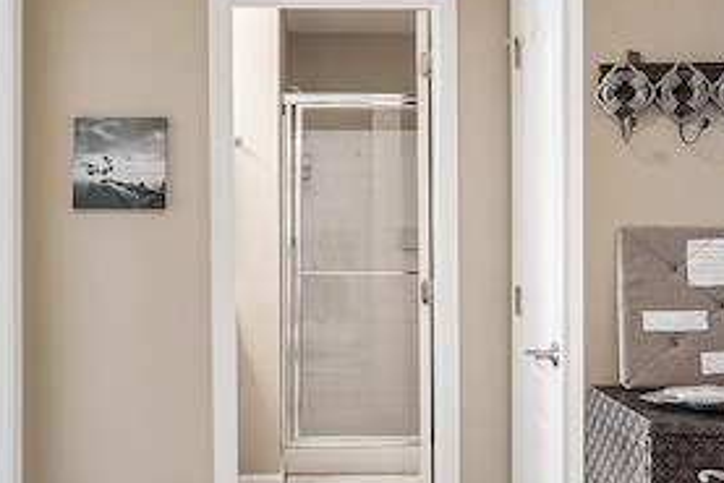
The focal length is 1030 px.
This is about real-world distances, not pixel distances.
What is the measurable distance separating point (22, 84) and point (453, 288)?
5.16ft

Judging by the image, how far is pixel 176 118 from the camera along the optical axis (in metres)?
3.54

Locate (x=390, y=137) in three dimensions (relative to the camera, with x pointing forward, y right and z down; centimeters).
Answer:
(556, 16, -55)

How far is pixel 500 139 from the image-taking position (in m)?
3.55

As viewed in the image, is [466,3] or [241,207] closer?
[466,3]

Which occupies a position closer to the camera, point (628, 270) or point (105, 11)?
point (628, 270)

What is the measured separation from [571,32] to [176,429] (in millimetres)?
1848

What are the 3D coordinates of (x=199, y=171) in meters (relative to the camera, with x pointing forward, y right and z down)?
(3.53, -0.55, -0.23)

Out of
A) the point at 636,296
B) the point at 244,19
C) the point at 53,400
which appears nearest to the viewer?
the point at 636,296

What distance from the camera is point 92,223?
11.5 ft

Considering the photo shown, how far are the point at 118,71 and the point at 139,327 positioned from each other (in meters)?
0.87

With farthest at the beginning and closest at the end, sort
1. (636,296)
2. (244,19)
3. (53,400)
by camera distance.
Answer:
(244,19) > (53,400) > (636,296)

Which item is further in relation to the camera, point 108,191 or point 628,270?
point 108,191

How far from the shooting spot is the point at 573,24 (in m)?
2.73

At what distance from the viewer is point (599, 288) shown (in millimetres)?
2626

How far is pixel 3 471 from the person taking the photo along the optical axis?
10.6 feet

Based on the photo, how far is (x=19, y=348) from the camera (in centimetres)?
332

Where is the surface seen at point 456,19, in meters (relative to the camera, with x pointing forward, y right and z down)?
(3.56, 0.32, -0.75)

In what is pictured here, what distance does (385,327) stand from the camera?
218 inches

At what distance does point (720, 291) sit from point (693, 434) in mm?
624

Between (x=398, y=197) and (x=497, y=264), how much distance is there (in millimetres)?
2058

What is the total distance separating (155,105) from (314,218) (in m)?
2.07

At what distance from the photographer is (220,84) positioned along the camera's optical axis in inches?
140
